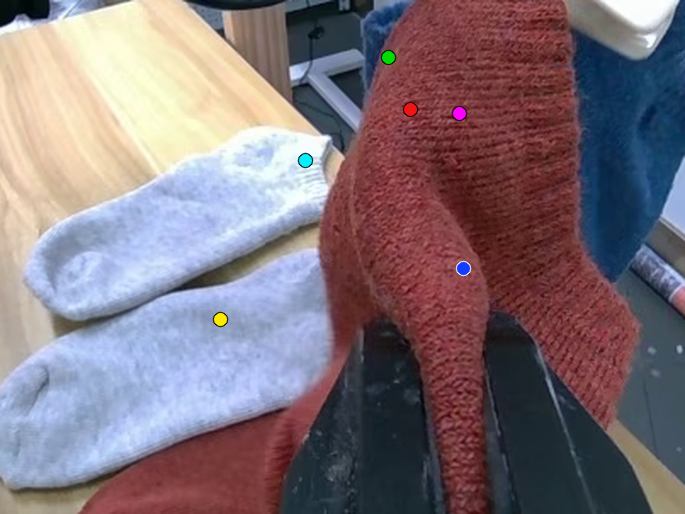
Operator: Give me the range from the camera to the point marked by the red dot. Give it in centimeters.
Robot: That's 10.1 centimeters.
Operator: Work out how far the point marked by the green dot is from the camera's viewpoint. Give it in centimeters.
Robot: It's about 11.0 centimeters away.
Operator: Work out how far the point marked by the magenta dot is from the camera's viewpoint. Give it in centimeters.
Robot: I'd estimate 9.9 centimeters.
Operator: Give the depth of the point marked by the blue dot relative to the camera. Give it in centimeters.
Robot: Its depth is about 8.6 centimeters.
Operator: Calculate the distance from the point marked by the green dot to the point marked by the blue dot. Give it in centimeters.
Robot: Just about 4.3 centimeters.
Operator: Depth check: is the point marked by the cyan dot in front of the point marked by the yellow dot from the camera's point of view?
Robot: nope
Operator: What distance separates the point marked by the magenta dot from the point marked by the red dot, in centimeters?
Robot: 0.8 centimeters or so.
